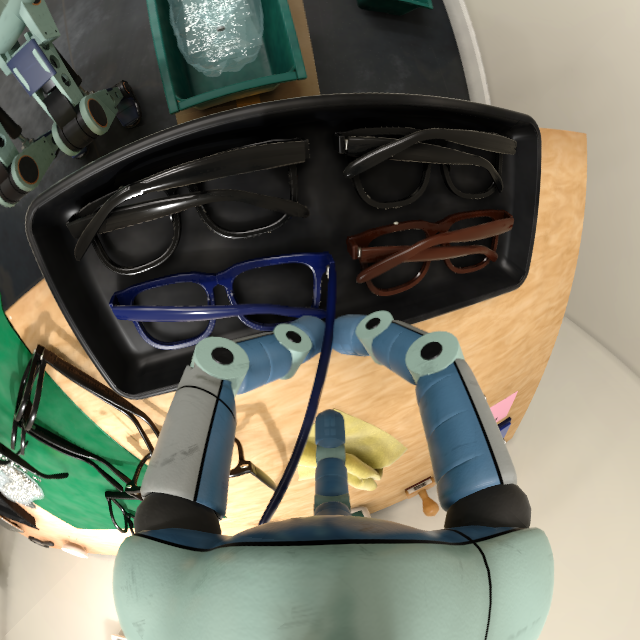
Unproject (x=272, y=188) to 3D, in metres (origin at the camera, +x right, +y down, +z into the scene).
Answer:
(-0.027, -0.074, 0.146)

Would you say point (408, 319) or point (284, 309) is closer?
point (284, 309)

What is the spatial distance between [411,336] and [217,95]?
0.446 m

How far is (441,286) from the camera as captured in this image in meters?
0.207

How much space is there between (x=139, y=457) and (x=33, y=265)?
1.043m

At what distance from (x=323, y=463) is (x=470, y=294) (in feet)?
0.538

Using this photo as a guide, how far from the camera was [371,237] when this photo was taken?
0.550ft

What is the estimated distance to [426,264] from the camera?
0.632 feet

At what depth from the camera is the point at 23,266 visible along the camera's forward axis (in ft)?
2.089

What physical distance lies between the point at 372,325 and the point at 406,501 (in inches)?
23.69

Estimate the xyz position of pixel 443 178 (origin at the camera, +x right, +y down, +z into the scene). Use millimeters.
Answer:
(84, -96, 163)

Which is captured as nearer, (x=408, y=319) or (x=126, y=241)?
(x=126, y=241)

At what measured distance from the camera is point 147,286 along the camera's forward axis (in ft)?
0.483

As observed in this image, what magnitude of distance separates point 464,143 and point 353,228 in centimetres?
8.8

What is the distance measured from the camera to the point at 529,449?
50.4cm

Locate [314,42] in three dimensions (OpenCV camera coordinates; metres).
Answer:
(-0.017, -0.862, 0.572)

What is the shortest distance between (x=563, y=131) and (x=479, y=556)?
343 mm

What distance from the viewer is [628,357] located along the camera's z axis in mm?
505

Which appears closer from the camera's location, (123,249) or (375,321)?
(375,321)

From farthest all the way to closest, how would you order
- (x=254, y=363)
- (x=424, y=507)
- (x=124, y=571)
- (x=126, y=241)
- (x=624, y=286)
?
(x=624, y=286) → (x=424, y=507) → (x=126, y=241) → (x=254, y=363) → (x=124, y=571)

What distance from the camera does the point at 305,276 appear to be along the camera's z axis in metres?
0.180

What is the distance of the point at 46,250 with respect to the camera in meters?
0.103

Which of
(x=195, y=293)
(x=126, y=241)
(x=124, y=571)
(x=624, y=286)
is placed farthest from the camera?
(x=624, y=286)
